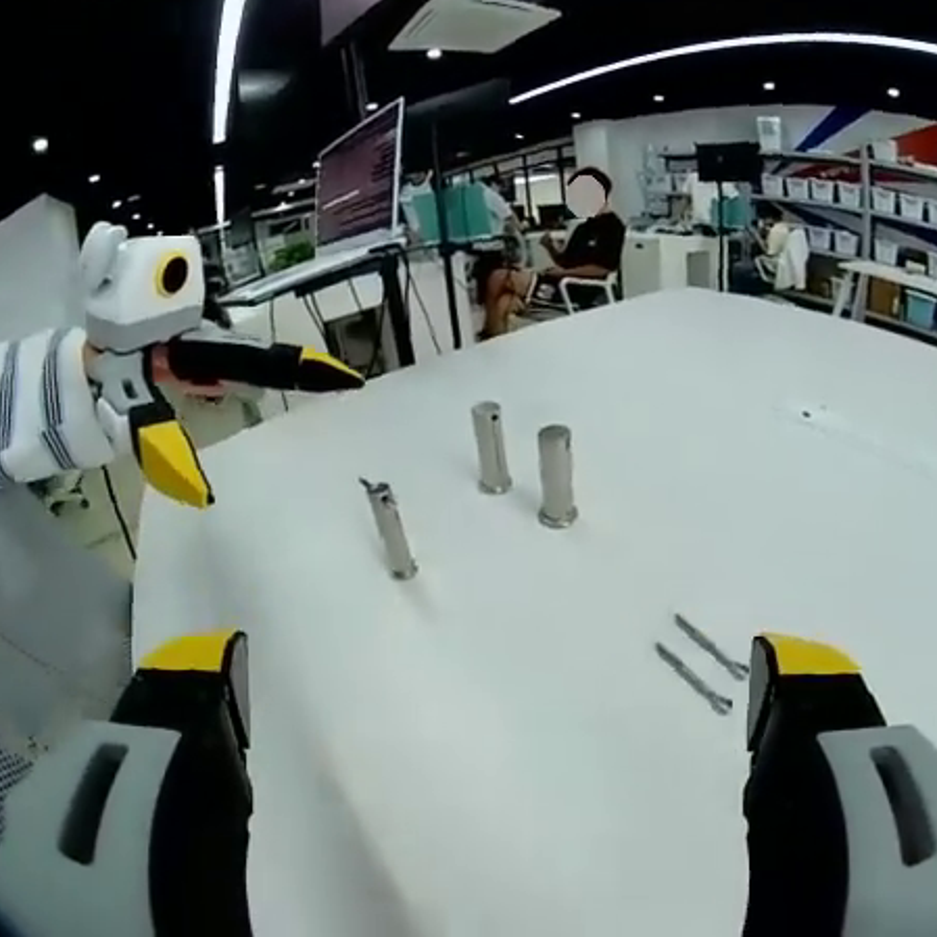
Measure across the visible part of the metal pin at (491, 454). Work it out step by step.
Physical span ≈ 6.8 cm
Edge pixels: (487, 401), (495, 493)
Span in the image = √((495 - 487)² + (493 - 401)²) = 92 px
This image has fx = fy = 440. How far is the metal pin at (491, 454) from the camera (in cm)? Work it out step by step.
Distance = focal length · physical span / span in the image = 440 · 6.8 / 92 = 32.5 cm
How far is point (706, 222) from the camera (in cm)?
351.0
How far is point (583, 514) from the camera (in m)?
0.285
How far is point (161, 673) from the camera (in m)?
0.069
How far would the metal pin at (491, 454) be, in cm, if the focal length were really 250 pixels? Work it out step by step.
Distance = focal length · physical span / span in the image = 250 · 6.8 / 92 = 18.5 cm
